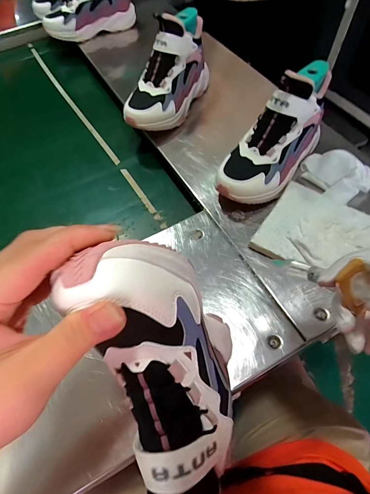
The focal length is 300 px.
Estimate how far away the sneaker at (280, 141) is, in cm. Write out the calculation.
Opposite edges: (328, 62), (232, 201)
True span across the view: about 25.0 cm
Span in pixels = sqrt((328 - 232)^2 + (201 - 62)^2) = 169 px
Distance from the camera = focal length * true span / span in pixels = 300 * 25.0 / 169 = 44.4 cm
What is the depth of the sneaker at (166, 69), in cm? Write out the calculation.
Opposite edges: (194, 7), (151, 131)
True span across the view: about 23.7 cm
Span in pixels = sqrt((194 - 151)^2 + (131 - 7)^2) = 131 px
Distance from the camera = focal length * true span / span in pixels = 300 * 23.7 / 131 = 54.3 cm
